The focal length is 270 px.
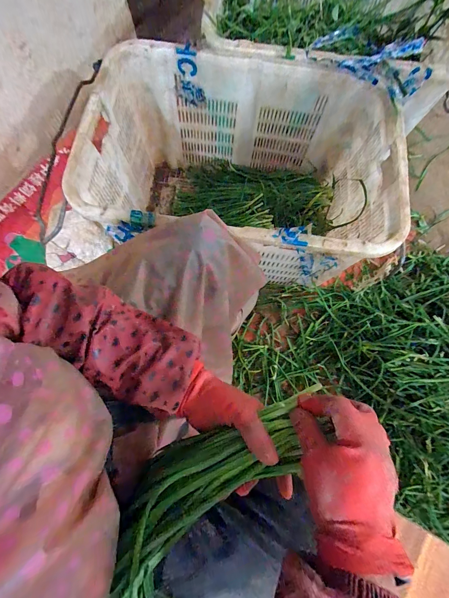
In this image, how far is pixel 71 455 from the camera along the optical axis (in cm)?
23.6

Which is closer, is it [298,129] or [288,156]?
[298,129]

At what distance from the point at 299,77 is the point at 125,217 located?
21.43 inches

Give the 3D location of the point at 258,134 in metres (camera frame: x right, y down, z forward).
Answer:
(0.099, -0.486, 0.801)

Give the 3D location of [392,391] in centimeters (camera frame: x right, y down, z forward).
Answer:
(42.6, 23.3, 68.7)

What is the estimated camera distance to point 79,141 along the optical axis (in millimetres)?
536

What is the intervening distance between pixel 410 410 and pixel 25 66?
1.289 metres

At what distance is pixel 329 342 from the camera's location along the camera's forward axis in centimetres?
77.4

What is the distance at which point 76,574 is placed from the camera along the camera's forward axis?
0.663 feet

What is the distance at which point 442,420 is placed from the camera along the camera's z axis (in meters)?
0.626

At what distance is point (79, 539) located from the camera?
20.8cm

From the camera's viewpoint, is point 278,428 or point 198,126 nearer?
point 278,428

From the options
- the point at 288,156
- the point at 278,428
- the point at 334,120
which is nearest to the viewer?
the point at 278,428

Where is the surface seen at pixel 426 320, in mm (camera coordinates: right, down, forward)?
(523, 56, 702)

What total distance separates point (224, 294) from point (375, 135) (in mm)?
576

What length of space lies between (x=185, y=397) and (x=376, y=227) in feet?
1.831

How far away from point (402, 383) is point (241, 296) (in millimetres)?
467

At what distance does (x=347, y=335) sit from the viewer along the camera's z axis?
30.09 inches

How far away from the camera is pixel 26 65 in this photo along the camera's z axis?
26.97 inches

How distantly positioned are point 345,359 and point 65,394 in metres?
0.697

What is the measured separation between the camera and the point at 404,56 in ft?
1.989

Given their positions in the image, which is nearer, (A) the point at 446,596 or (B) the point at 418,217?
(A) the point at 446,596

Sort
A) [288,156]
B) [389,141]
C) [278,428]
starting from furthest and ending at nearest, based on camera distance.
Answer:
[288,156] → [389,141] → [278,428]
